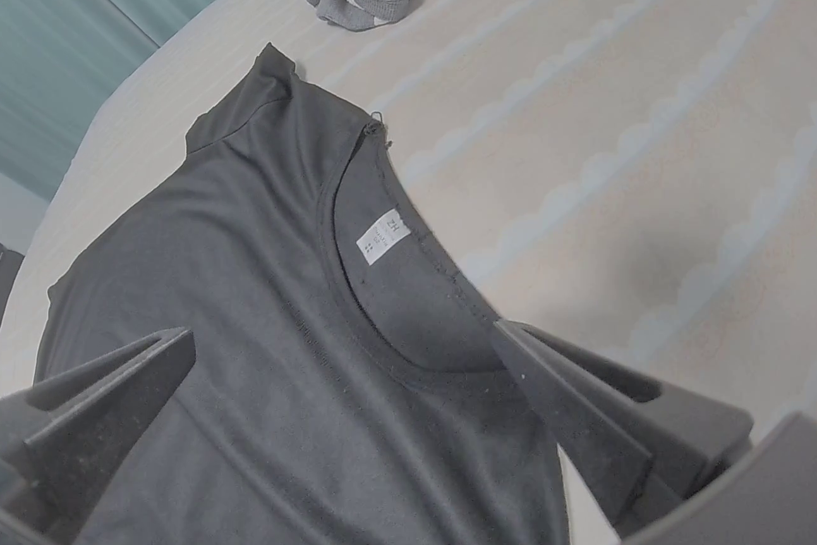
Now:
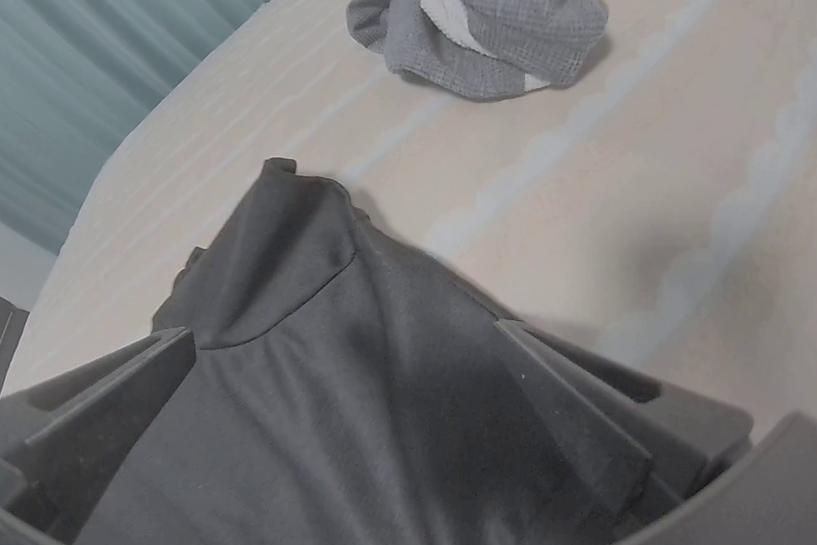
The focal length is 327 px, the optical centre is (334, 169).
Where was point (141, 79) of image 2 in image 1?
[132, 32]
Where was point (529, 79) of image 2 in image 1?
[376, 20]
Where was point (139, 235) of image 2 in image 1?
[156, 131]
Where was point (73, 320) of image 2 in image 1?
[97, 201]
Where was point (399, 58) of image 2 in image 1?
[321, 11]
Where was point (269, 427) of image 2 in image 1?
[245, 164]
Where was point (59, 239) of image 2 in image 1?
[53, 184]
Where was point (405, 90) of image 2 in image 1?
[326, 28]
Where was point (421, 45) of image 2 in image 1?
[331, 5]
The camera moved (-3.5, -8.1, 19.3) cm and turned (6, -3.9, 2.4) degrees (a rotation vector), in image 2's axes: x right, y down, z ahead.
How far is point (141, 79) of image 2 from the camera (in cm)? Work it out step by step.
Match in image 1: (132, 32)
Lens distortion: too large to triangulate
Estimated depth ≈ 128.5 cm
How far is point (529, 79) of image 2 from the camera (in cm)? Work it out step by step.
Match in image 1: (376, 20)
Lens distortion: too large to triangulate
Estimated depth ≈ 14.4 cm
